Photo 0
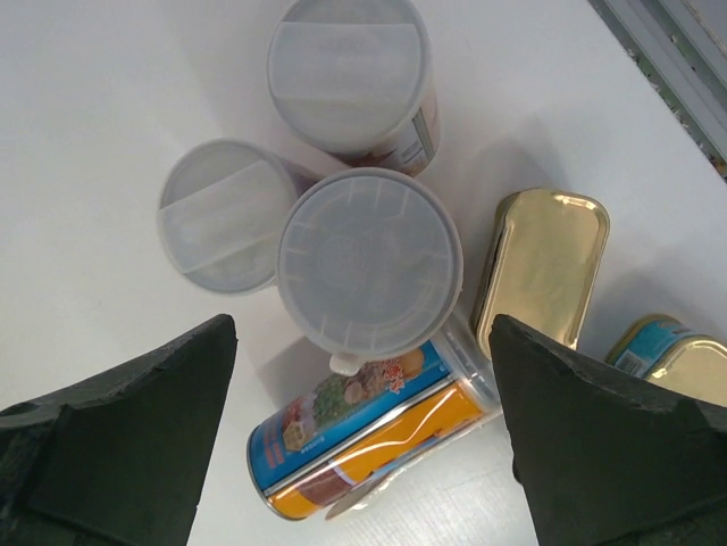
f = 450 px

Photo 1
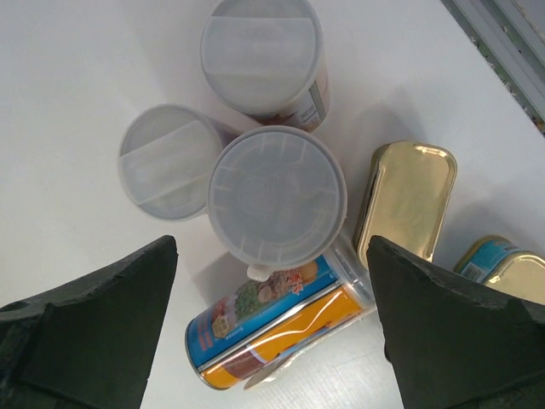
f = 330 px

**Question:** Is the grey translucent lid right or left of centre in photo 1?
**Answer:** Left.

